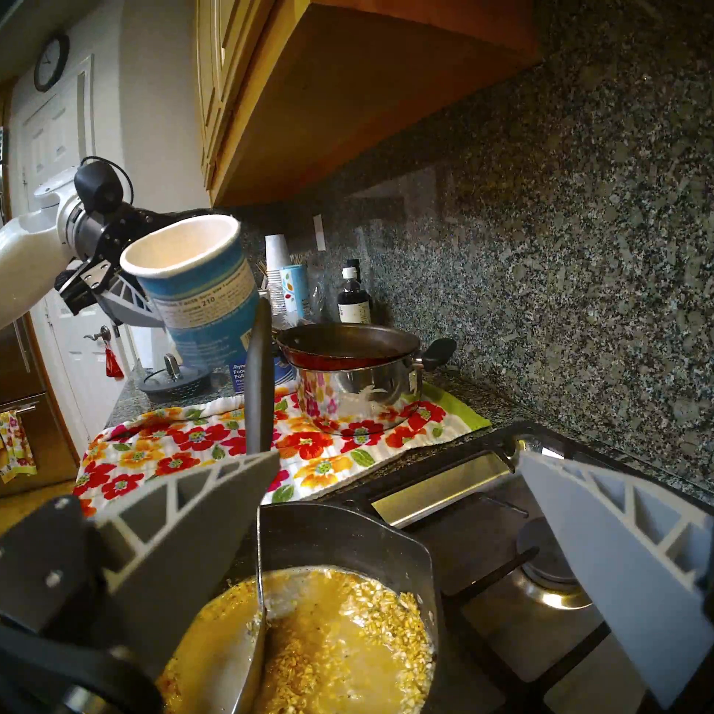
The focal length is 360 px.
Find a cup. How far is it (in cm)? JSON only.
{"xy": [192, 269], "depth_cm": 18.6}
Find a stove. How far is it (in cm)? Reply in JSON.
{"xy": [528, 655], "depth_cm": 18.7}
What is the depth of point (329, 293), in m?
1.181
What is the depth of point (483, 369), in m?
0.598
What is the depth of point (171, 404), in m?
0.653
